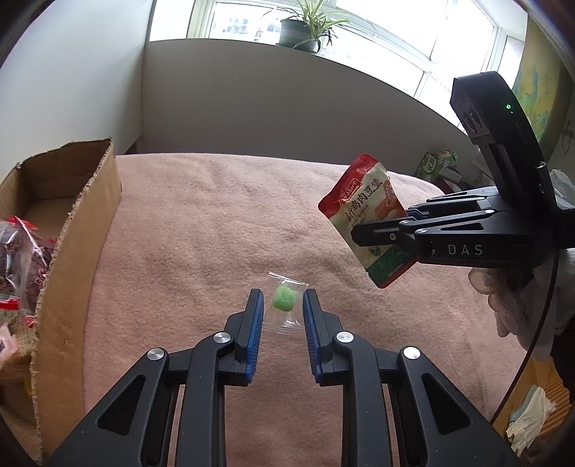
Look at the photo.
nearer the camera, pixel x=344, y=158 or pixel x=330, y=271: Pixel x=330, y=271
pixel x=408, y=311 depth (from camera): 18 cm
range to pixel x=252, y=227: 20 cm
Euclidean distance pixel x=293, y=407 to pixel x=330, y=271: 12 cm
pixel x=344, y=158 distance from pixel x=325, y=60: 37 cm
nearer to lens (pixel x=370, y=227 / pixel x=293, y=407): Pixel x=293, y=407
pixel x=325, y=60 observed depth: 49 cm
